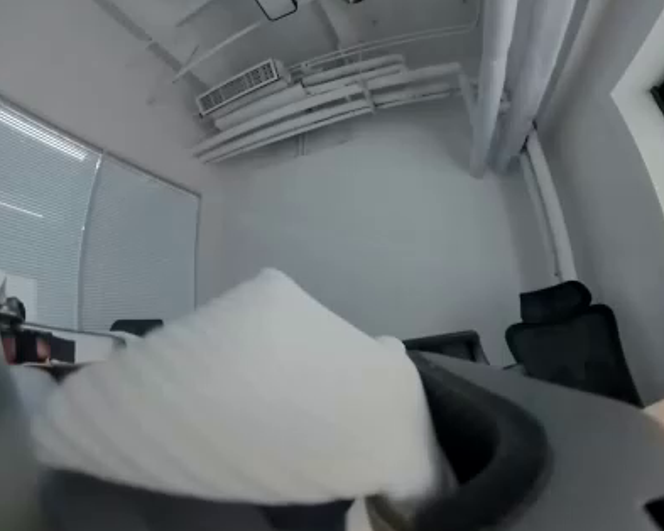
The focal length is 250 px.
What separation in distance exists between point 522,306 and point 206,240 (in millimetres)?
2920

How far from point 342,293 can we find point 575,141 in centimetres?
205.4

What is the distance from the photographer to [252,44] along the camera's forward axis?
2.018 meters

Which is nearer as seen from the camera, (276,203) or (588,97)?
(588,97)

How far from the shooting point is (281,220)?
8.562 feet

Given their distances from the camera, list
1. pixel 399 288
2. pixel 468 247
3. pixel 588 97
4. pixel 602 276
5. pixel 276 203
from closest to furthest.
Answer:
pixel 588 97
pixel 602 276
pixel 468 247
pixel 399 288
pixel 276 203

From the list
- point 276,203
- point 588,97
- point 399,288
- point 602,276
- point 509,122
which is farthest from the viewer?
point 276,203

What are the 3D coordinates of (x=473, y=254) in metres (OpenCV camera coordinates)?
(1.089, -0.063, 1.771)

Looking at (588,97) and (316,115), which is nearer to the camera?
(588,97)

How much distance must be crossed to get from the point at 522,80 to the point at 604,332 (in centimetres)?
126.8

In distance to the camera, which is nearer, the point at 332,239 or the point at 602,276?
the point at 602,276

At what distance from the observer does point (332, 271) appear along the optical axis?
228.7 cm

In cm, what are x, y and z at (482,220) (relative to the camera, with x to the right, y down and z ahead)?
(118.4, -33.7, 176.3)

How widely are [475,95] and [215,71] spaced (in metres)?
2.675

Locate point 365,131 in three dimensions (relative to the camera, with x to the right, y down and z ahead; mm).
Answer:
(299, -1350, 2335)

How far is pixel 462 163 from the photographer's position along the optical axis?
1.875m

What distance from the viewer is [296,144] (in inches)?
105.87

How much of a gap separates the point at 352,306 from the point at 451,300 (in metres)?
0.820

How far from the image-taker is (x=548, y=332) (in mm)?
874

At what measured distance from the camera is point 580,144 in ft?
2.903

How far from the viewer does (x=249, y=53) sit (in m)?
2.113

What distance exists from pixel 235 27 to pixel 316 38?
2.579 feet

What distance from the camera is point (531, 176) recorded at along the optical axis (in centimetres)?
129.4
